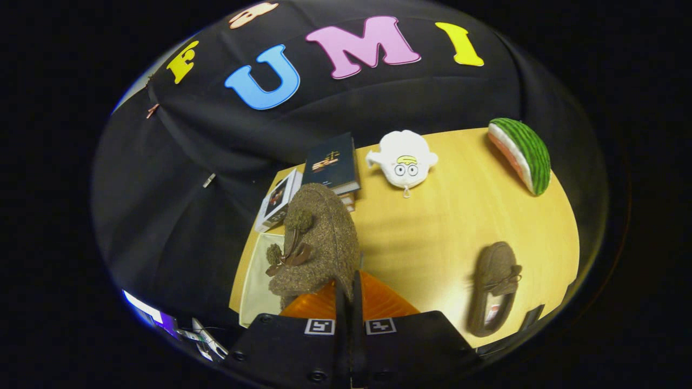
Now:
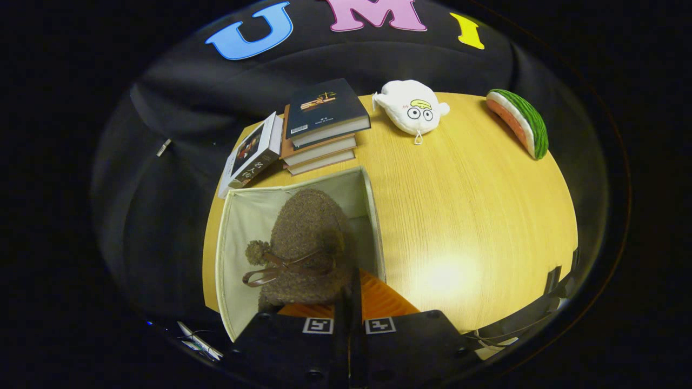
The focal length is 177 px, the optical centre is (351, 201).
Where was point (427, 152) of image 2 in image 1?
[414, 204]
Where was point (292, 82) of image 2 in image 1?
[313, 135]
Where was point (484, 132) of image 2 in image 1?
[479, 173]
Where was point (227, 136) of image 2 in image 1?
[264, 177]
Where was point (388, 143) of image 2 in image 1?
[382, 197]
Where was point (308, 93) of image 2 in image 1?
[320, 150]
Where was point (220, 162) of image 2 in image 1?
[259, 199]
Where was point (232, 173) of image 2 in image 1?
[265, 215]
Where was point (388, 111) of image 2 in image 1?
[381, 168]
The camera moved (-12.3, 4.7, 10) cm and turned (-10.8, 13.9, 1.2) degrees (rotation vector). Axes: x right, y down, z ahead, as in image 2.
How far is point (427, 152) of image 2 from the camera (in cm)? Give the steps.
Same point in image 1: (414, 204)
Lens distortion: too large to triangulate
Depth ≈ 37.1 cm
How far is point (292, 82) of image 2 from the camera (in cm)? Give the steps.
Same point in image 1: (313, 135)
Lens distortion: too large to triangulate
Depth ≈ 49.2 cm
